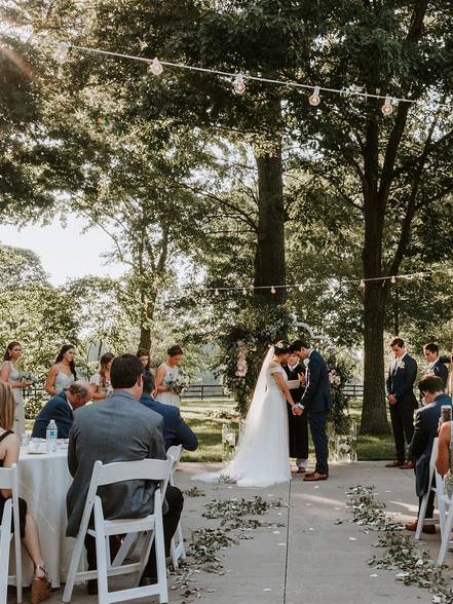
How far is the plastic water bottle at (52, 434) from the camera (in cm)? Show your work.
Edge pixels: (51, 419), (51, 452)
True span ≈ 25.3 cm
Span in the image = 452 - 419 = 33 px
Focal length ≈ 730 px
Depth = focal length × true span / span in the image = 730 × 25.3 / 33 = 559.7 cm
